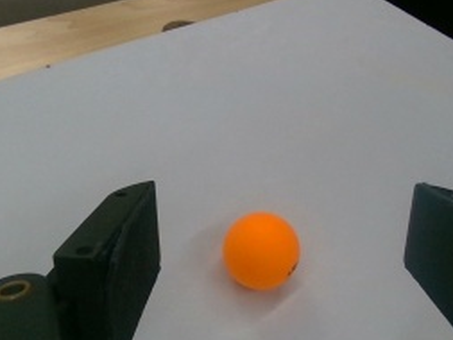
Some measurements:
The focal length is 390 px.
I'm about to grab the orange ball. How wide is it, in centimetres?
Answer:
~3.8 centimetres.
